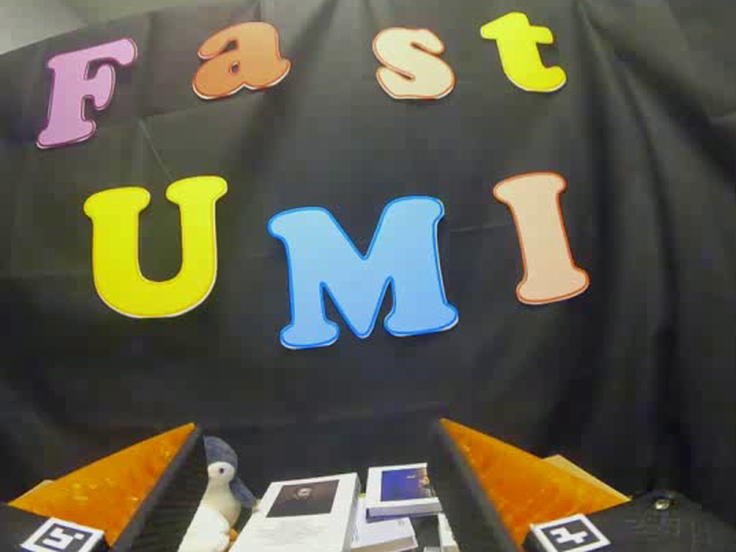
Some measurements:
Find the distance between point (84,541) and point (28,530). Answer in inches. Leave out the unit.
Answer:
0.6
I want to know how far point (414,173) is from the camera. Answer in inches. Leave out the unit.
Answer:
35.2
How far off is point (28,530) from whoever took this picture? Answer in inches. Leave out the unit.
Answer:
2.3
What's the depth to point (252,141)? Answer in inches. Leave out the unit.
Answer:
35.2
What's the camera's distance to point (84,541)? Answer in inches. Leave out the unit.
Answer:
2.4
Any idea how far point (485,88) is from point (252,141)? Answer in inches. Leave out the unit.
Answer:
21.4
